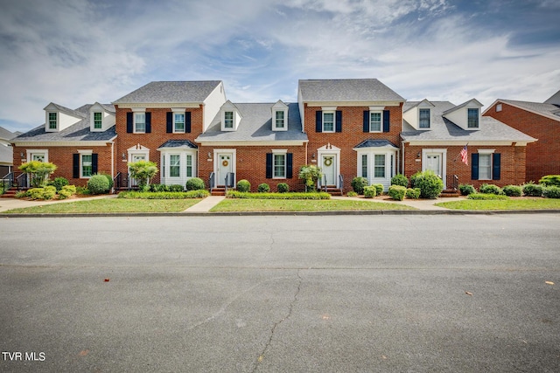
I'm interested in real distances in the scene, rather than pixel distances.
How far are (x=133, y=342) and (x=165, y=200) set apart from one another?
1363 centimetres

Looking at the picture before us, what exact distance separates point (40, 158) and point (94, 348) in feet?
78.0

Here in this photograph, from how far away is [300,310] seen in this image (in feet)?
11.0

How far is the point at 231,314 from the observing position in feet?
10.8

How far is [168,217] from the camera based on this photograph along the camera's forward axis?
35.3 feet

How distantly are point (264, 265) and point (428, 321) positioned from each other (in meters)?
2.77

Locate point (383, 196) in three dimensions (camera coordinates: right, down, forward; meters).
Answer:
(6.85, 0.64, 17.97)

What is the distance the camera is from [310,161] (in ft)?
65.0

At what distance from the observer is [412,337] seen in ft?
9.16

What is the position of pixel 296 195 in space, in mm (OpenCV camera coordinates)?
(968, 523, 16281)

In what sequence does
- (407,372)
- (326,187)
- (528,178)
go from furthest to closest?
1. (528,178)
2. (326,187)
3. (407,372)

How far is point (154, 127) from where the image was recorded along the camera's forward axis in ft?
67.3

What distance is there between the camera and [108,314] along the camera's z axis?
3.27 meters

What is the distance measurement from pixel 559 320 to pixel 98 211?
1354 centimetres

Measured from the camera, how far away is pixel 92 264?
511 cm

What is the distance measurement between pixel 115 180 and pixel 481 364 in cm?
2250

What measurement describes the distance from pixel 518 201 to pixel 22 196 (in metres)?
28.6

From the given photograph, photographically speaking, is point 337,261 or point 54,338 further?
point 337,261

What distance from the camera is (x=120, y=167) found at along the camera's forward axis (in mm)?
20469

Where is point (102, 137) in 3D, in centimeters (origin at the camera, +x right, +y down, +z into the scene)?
(-1317, -364, 2023)

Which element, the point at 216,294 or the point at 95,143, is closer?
the point at 216,294

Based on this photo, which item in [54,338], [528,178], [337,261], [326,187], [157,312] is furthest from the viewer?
[528,178]

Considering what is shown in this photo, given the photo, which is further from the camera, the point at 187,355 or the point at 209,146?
the point at 209,146
